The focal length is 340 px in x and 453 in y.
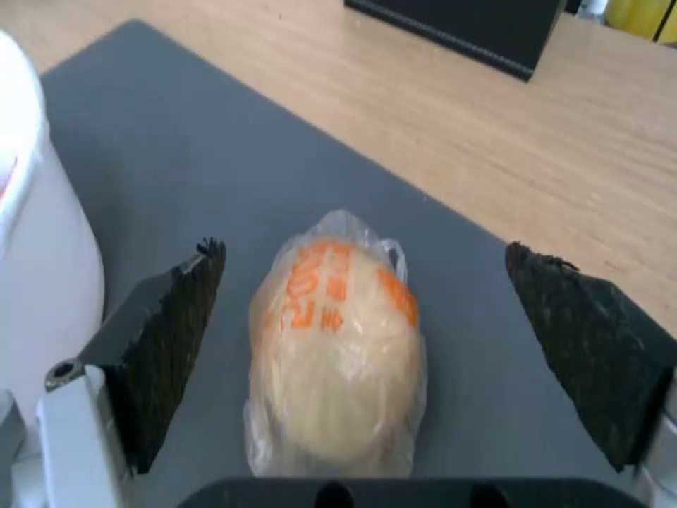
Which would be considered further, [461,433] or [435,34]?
[435,34]

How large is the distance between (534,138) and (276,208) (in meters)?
0.20

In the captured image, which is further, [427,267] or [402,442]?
[427,267]

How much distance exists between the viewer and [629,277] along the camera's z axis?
0.664 feet

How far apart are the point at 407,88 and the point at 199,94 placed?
0.17m

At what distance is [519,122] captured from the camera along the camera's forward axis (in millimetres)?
267

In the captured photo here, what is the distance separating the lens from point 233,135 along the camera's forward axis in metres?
0.26

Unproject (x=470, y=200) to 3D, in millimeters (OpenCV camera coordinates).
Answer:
(88, -26, 231)

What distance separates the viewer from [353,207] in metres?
0.23

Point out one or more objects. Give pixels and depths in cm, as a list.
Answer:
- ball (338, 353): 12.6 cm

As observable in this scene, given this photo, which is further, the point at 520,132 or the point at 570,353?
the point at 520,132

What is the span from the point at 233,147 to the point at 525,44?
251 mm

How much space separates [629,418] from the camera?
7.6 cm

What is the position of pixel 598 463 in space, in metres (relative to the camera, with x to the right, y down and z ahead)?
(0.120, 0.073, 0.158)

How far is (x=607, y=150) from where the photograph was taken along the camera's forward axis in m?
0.25

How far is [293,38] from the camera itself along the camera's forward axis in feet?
1.07

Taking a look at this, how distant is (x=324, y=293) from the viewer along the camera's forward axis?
13.3cm

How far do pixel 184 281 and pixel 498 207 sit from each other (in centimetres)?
20.2
